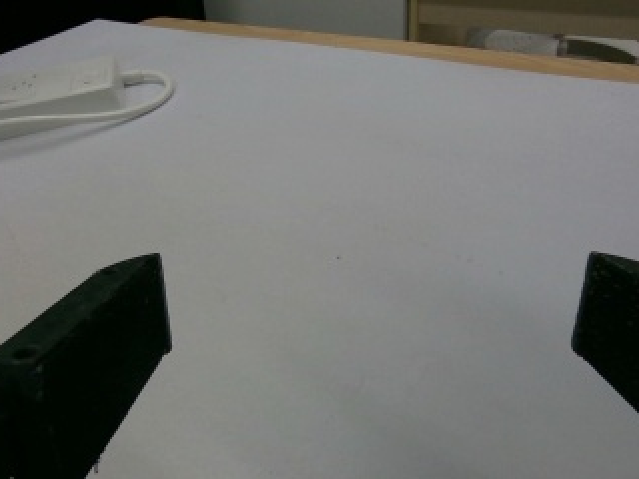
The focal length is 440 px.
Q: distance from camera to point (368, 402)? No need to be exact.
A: 16 cm
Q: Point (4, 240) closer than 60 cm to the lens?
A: yep
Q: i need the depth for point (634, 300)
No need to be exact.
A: 8 cm
